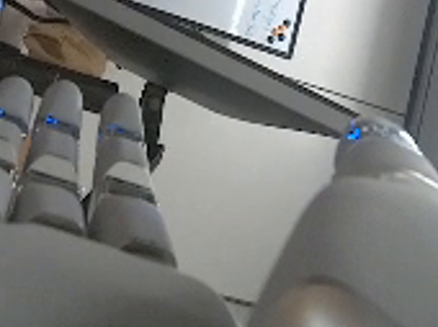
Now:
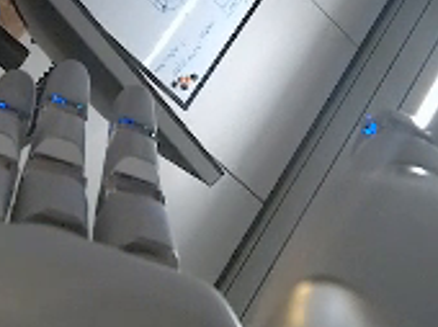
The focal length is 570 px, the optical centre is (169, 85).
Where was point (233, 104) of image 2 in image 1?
[335, 32]
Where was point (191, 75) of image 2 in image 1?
[284, 22]
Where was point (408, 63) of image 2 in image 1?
out of view
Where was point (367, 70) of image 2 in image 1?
out of view
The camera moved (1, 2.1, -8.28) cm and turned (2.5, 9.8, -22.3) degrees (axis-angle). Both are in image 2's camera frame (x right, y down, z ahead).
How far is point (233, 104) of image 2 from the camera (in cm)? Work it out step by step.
Match in image 1: (335, 32)
Lens distortion: small
With the camera's turn undone = (335, 32) rotated by (-2.5, -9.8, 22.3) degrees = (238, 104)
Disparity in x = 238 - 233 = 5 px, too small to triangulate
Depth by eye ~ 259.5 cm
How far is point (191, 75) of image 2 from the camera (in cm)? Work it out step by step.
Match in image 1: (284, 22)
Lens distortion: small
With the camera's turn undone = (284, 22) rotated by (-2.5, -9.8, 22.3) degrees = (197, 76)
Disparity in x = 197 - 191 = 6 px, too small to triangulate
Depth by eye ~ 230.9 cm
